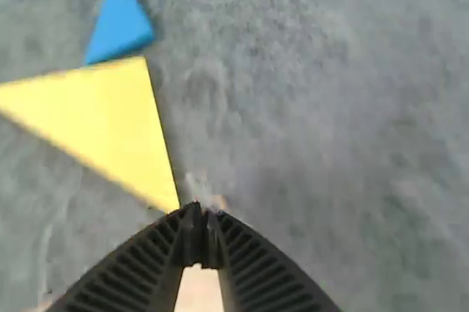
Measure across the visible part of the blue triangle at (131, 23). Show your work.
True span ≈ 2.6 cm
Endpoints: (99, 14), (154, 30)
Span in the image = √((154 − 99)² + (30 − 14)²) = 57 px
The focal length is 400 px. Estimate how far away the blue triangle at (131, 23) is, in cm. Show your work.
Depth = focal length × true span / span in the image = 400 × 2.6 / 57 = 18.2 cm
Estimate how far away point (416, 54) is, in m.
0.214
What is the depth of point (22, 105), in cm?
18.2
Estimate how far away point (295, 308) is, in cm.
8.8
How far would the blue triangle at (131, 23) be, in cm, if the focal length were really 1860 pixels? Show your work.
Depth = focal length × true span / span in the image = 1860 × 2.6 / 57 = 84.8 cm
